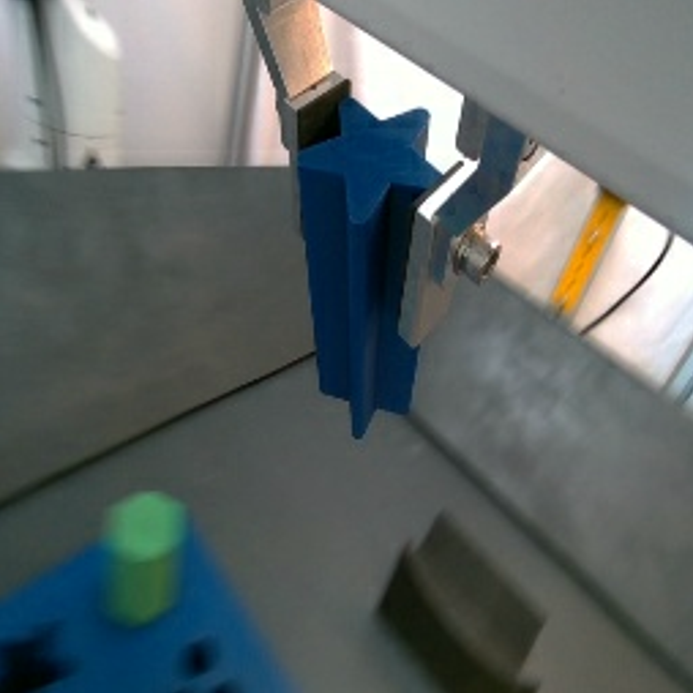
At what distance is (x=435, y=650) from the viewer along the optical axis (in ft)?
1.152

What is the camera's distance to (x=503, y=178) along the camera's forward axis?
0.313 ft

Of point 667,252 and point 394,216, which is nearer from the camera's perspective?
point 394,216

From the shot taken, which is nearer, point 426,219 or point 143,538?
point 426,219

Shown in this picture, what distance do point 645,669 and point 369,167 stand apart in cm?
52.4

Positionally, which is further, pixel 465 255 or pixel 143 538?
pixel 143 538

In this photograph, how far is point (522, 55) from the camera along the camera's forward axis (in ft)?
0.239

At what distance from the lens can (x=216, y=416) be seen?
0.488 metres

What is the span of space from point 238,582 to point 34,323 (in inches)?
9.74

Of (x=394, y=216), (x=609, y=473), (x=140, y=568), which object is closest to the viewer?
(x=394, y=216)

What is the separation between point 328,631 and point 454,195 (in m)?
0.336

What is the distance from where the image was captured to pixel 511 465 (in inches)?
21.43

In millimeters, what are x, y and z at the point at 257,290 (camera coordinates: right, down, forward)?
(-115, -54, 553)

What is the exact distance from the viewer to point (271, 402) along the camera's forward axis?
534 millimetres

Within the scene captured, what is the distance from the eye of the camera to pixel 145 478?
40.4 cm

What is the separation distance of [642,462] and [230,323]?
511mm

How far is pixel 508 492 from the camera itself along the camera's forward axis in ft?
1.755

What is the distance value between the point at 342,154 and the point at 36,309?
1.198 ft

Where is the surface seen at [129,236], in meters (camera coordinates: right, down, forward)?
(-0.225, -0.086, 0.437)

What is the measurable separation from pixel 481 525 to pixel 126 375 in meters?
0.414

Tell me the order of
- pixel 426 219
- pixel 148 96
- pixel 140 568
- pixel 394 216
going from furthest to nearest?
pixel 148 96 → pixel 140 568 → pixel 394 216 → pixel 426 219

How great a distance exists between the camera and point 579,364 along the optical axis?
22.23 inches

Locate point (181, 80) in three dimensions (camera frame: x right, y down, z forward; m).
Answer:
(-0.350, -0.424, 0.895)
